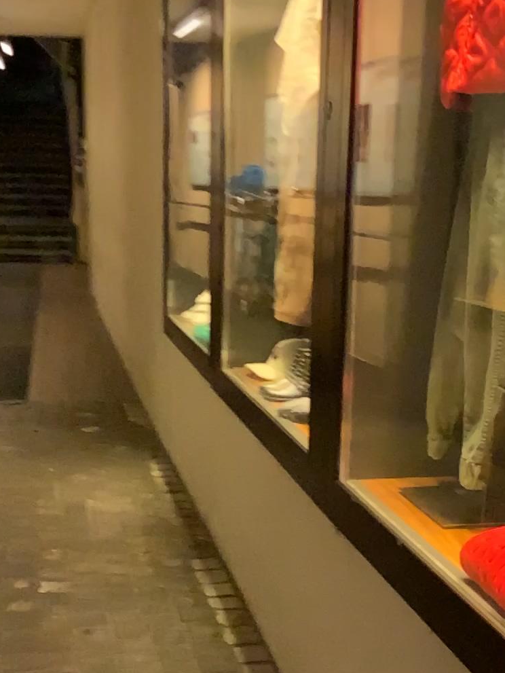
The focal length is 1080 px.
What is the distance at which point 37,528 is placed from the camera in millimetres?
3771

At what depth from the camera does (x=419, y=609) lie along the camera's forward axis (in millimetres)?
1682

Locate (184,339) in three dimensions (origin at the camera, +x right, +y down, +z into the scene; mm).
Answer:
(-247, 13, 3983)

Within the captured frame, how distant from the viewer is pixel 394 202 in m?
2.11

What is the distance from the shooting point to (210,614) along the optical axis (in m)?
3.09

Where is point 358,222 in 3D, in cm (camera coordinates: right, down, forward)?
(21, -22, 213)

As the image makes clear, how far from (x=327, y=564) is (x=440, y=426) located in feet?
1.34

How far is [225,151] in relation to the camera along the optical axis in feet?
11.5

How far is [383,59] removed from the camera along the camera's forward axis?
2075 millimetres

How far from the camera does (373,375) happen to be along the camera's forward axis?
2.17 metres

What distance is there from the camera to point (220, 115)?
3.56 meters

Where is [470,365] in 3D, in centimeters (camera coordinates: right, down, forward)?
(37, 5, 187)

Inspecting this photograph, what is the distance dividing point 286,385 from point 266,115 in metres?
0.97

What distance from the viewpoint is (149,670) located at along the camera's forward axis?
2.73 metres
